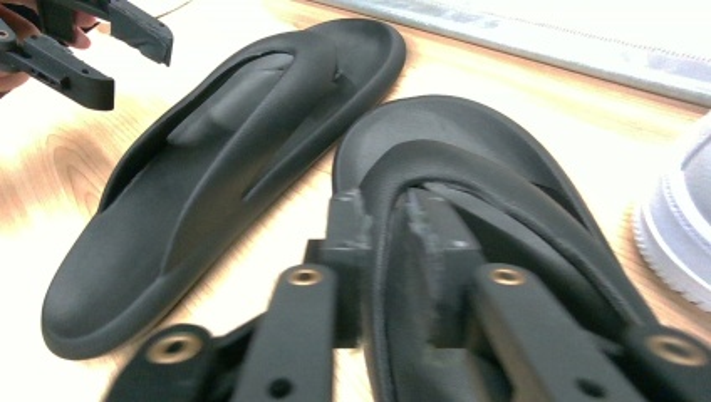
- How wide is the slipper at <238, 139>, for grasping purposes?
- 8.6 centimeters
- How long is the slipper at <238, 139> in reality?
- 28.0 centimeters
